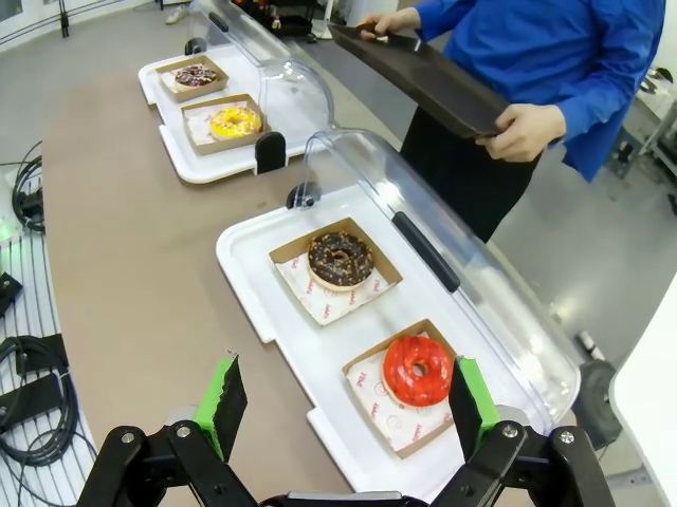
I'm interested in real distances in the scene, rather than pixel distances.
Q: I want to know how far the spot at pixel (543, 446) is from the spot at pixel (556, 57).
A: 27.0 in
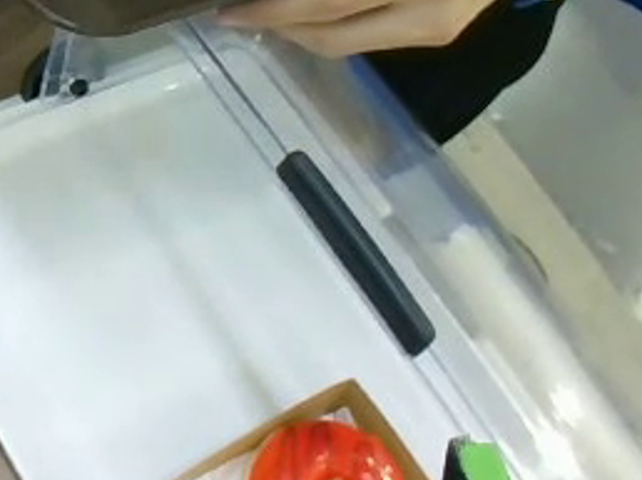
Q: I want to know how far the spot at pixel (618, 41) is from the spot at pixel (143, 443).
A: 86.8 in
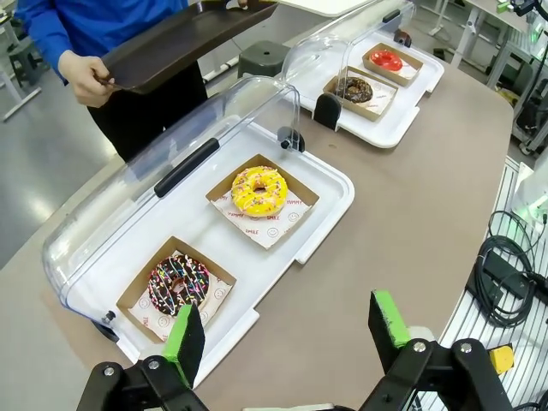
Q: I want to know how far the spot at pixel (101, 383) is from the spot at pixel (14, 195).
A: 89.1 in
